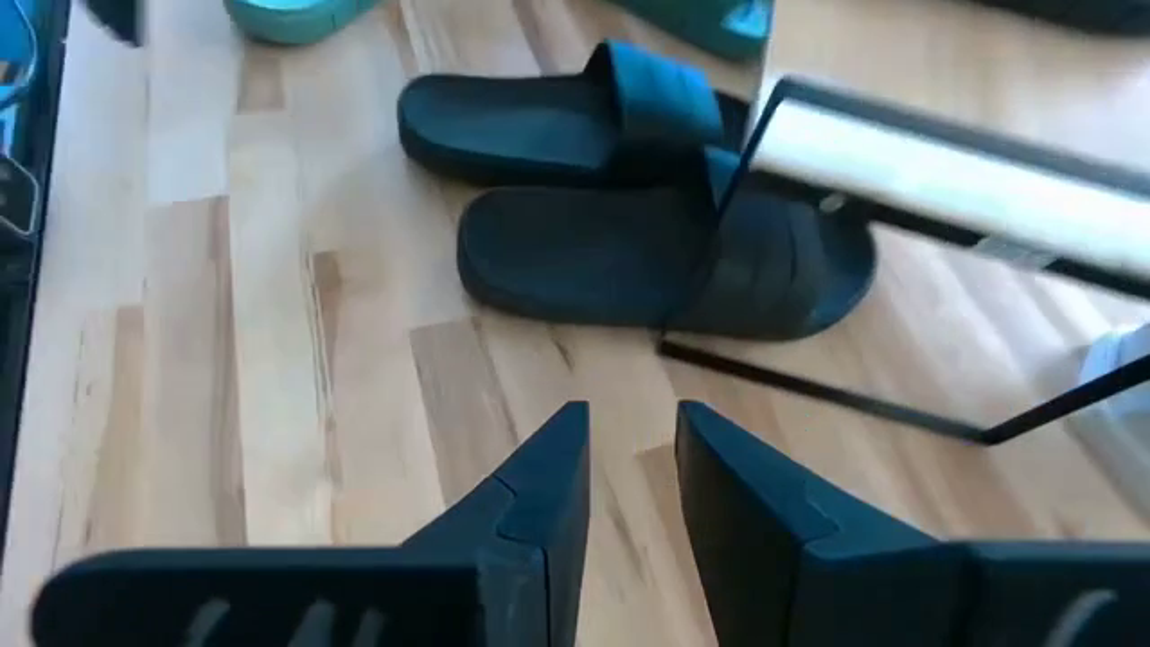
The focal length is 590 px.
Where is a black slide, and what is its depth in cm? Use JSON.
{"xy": [613, 257], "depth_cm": 34.0}
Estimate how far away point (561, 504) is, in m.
0.066
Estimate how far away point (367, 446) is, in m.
0.294
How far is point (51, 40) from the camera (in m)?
0.396
